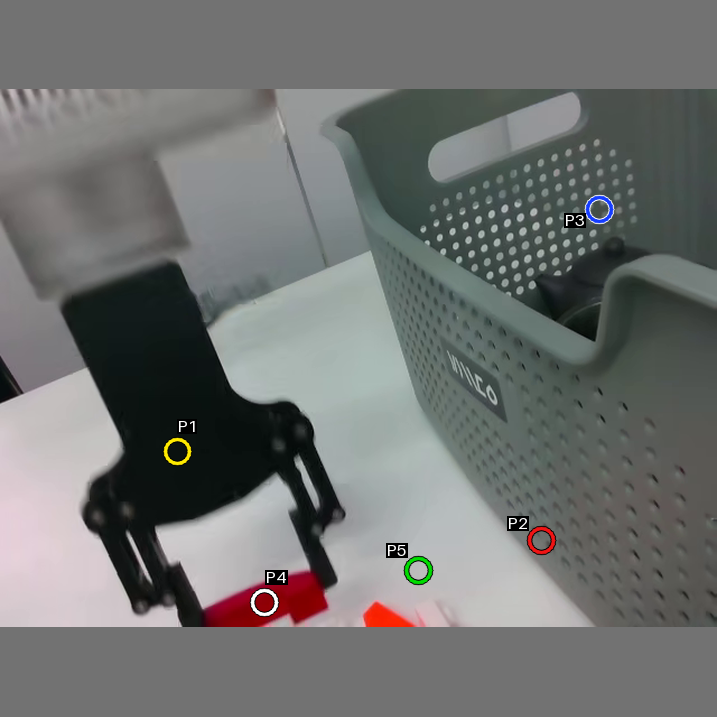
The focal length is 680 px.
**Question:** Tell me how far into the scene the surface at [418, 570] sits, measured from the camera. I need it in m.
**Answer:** 0.350 meters.

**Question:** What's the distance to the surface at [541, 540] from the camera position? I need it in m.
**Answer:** 0.297 meters.

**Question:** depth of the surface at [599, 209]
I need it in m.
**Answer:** 0.475 meters.

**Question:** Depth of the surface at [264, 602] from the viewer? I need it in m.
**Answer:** 0.297 meters.

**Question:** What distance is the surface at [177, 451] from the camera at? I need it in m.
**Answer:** 0.271 meters.

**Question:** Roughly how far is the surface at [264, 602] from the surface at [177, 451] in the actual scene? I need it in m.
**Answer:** 0.080 meters.

